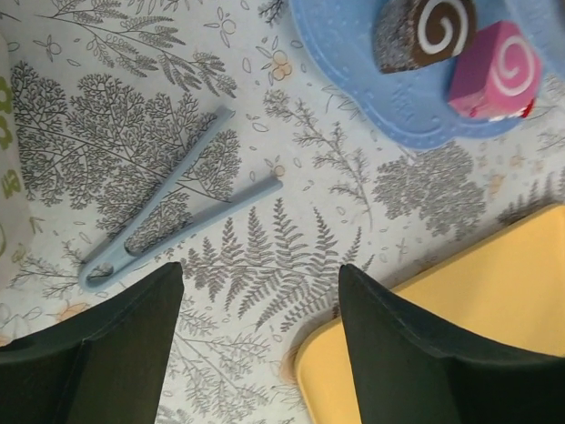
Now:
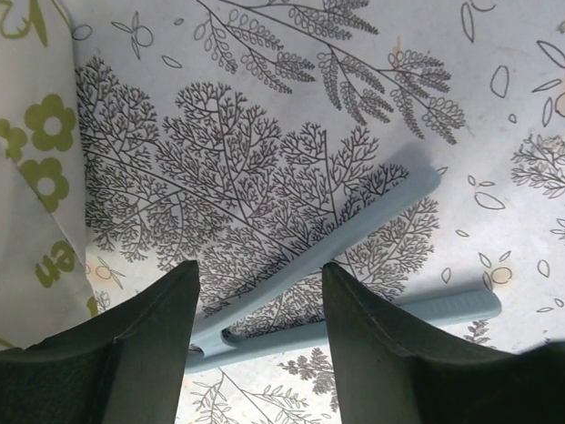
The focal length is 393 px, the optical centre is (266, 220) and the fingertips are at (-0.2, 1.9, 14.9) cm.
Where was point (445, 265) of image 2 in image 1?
[250, 169]
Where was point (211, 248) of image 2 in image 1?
[109, 184]
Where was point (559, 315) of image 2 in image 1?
[314, 190]
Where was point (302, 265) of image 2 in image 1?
[170, 184]
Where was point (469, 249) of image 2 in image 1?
[259, 157]
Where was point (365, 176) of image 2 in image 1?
[195, 121]
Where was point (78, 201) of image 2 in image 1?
[17, 149]
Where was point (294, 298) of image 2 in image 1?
[169, 211]
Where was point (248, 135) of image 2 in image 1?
[125, 103]
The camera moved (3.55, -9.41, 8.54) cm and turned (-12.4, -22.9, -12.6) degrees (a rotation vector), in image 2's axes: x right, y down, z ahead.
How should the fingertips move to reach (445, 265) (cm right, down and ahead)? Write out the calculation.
In image 1: (250, 169)
Lens distortion: small
Without the rotation = (250, 169) rotated by (12.4, 22.9, 12.6) degrees = (441, 87)
Shift in y = 87 - 265 = -178 px
Pixels from centre = 87 - 220 = -133 px
Depth = (focal length × move down - pixels from centre × move ahead) / shift = (393 × (-9.41) - (-133) × 8.54) / (-178) = (-3698.13 - (-1135.82)) / (-178) = -2562.31 / (-178) = 14.4 cm
Right of the camera = (x - centre x) × depth / focal length = (445 - 266) × 14.4 / 393 = 6.6 cm
Down from the camera = (y - centre y) × depth / focal length = (265 - 220) × 14.4 / 393 = 1.6 cm
From the fingertips = (right, down, depth) - fingertips = (6.6, 1.6, 14.4) - (-0.2, 1.9, 14.9) = (6.8, -0.3, -0.5) cm
Would closing now pinch that exact spot? no
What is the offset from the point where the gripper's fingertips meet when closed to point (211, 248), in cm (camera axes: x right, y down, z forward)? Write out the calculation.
In image 1: (109, 184)
Lens distortion: small
Without the rotation = (109, 184) rotated by (12.4, 22.9, 12.6) degrees = (290, 84)
Shift in y = 84 - 248 = -164 px
Pixels from centre = 84 - 220 = -136 px
Depth = (focal length × move down - pixels from centre × move ahead) / shift = (393 × (-9.41) - (-136) × 8.54) / (-164) = (-3698.13 - (-1161.44)) / (-164) = -2536.69 / (-164) = 15.5 cm
Right of the camera = (x - centre x) × depth / focal length = (211 - 266) × 15.5 / 393 = -2.2 cm
Down from the camera = (y - centre y) × depth / focal length = (248 - 220) × 15.5 / 393 = 1.1 cm
From the fingertips = (right, down, depth) - fingertips = (-2.2, 1.1, 15.5) - (-0.2, 1.9, 14.9) = (-2.0, -0.8, 0.6) cm
Would closing now pinch that exact spot? maybe
